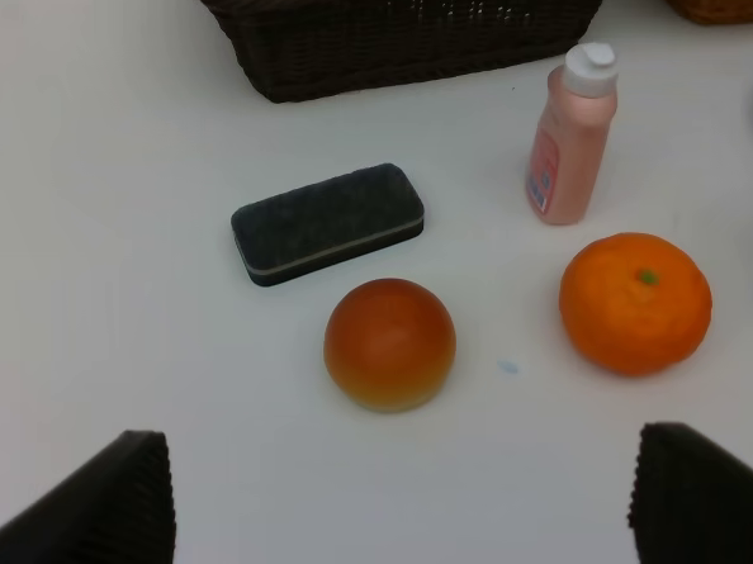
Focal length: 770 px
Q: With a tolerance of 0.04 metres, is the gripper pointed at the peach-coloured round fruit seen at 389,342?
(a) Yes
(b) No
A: (b)
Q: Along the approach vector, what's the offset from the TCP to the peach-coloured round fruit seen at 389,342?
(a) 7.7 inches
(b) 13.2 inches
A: (a)
